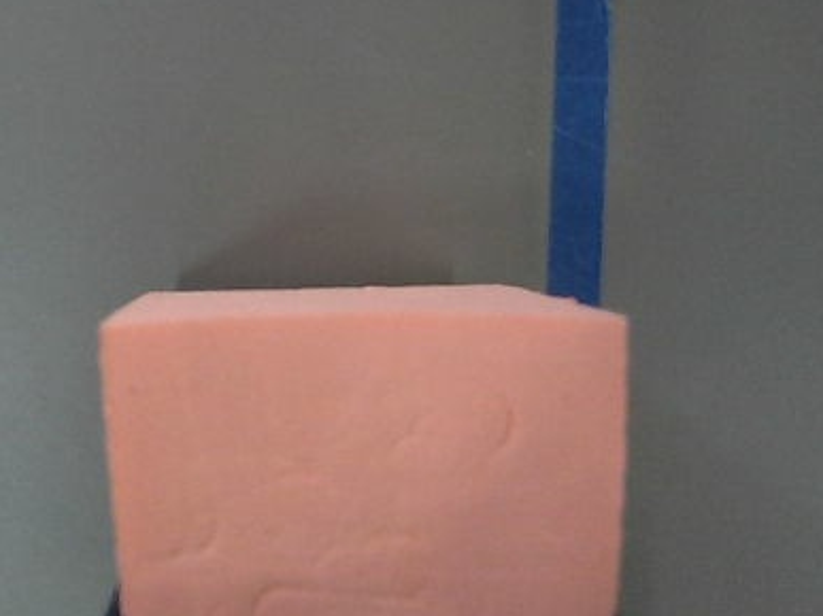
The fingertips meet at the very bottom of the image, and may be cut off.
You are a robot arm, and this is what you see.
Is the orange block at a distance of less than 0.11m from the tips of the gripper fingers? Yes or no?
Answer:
yes
